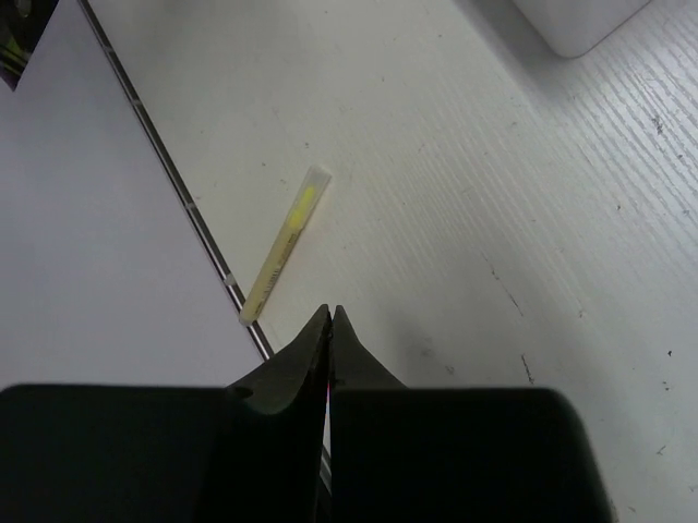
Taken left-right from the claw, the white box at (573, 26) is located 10.3 centimetres right.
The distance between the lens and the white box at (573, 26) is 18.4 centimetres.
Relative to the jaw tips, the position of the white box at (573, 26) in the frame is higher.
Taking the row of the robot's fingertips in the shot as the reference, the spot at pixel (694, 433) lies below it.
